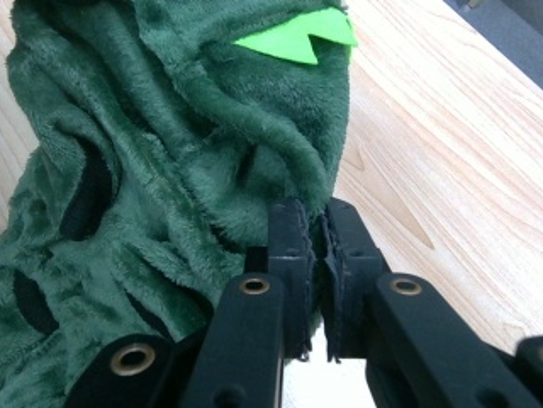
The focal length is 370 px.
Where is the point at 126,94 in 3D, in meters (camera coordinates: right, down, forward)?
(-0.044, -0.033, 0.112)

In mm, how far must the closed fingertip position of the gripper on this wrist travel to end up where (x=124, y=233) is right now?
61

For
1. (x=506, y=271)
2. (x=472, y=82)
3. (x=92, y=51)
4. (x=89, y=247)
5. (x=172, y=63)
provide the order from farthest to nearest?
(x=472, y=82) → (x=506, y=271) → (x=89, y=247) → (x=92, y=51) → (x=172, y=63)

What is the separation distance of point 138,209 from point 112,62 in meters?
0.046

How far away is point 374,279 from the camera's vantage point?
7.6cm

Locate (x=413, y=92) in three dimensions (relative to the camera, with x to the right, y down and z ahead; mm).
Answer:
(114, -90, 294)

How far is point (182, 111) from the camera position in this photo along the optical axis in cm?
10.8

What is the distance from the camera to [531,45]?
1.096m

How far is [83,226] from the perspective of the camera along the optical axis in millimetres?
138

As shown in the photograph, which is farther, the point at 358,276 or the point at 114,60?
the point at 114,60

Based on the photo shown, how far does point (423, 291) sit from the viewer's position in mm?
67

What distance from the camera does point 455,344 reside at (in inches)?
2.12

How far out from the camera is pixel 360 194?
0.834 feet

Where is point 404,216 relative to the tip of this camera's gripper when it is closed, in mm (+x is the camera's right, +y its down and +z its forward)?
(81, 2, 139)

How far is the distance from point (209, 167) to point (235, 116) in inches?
0.80

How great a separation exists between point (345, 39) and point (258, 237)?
58 mm

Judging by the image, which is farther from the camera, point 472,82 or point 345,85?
point 472,82

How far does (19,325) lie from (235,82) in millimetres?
159

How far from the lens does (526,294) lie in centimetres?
23.8

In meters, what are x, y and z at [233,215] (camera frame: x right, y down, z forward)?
(-0.011, 0.003, 0.104)

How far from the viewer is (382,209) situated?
0.252 metres

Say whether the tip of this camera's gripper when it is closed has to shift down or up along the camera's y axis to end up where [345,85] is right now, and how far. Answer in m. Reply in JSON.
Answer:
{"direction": "up", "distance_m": 0.038}

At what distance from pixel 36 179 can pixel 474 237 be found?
10.26 inches

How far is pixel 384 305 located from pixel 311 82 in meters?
0.057

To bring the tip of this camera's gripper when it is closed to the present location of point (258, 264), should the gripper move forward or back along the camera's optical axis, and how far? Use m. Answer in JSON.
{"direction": "back", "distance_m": 0.027}

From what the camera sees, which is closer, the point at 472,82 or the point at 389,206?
the point at 389,206

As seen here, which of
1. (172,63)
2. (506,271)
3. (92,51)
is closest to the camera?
(172,63)
